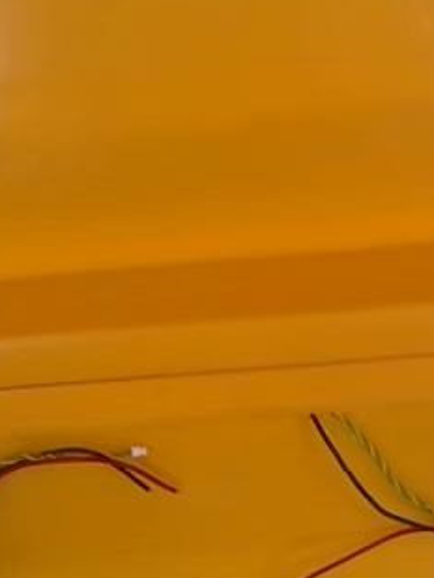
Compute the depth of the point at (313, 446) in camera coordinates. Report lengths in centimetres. 28.7 centimetres
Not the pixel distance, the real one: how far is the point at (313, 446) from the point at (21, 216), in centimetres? 14.1 centimetres
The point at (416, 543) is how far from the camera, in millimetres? 296 millimetres
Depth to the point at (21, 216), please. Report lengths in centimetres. 26.9 centimetres
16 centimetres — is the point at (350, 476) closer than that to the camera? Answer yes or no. No
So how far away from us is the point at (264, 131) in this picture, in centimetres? 26.1 centimetres
